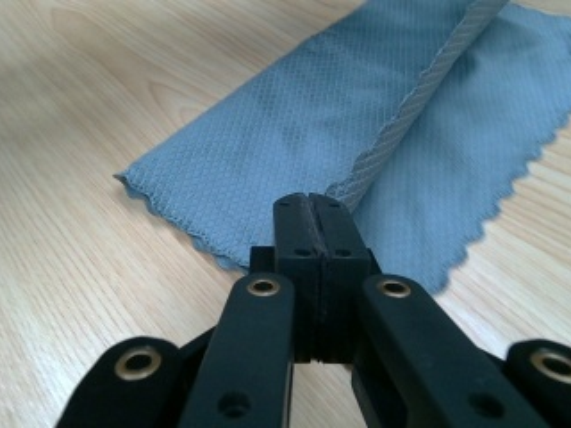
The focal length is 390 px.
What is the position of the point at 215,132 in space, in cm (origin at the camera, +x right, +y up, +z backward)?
(-3.2, 3.7, -17.8)

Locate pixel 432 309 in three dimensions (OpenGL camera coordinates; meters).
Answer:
(0.025, -0.016, -0.067)

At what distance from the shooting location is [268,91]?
0.629 feet

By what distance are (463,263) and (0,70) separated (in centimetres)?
26.5

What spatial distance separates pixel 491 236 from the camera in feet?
0.474

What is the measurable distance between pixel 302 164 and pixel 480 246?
76 mm

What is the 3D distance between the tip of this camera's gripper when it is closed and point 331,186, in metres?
0.050

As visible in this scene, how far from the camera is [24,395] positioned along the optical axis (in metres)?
0.115

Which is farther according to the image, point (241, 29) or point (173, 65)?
point (241, 29)

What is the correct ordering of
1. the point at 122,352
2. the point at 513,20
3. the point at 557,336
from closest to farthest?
the point at 122,352 → the point at 557,336 → the point at 513,20

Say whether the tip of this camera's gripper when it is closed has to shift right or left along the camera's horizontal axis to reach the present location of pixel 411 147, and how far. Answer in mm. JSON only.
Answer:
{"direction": "right", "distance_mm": 49}

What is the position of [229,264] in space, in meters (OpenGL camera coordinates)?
(-0.020, -0.018, -0.139)

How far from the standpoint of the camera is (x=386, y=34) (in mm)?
220

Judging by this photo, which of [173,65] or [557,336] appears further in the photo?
[173,65]

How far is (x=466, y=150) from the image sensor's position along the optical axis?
168 mm

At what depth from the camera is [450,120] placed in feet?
0.589

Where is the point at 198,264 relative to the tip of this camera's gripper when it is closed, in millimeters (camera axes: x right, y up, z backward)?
(-37, -12, -28)

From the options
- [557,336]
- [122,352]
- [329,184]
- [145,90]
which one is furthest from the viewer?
[145,90]

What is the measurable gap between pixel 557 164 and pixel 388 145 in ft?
0.236

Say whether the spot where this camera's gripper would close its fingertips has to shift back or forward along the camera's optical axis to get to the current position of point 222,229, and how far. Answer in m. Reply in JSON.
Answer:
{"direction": "forward", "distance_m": 0.034}

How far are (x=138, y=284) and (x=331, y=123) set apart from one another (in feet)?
0.357

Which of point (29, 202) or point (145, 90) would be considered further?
point (145, 90)

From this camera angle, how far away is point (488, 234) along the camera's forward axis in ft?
0.475

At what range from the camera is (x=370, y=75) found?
20.1cm

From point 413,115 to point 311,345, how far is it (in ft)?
0.417

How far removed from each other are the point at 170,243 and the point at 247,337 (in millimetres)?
95

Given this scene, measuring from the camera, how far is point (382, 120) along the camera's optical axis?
180mm
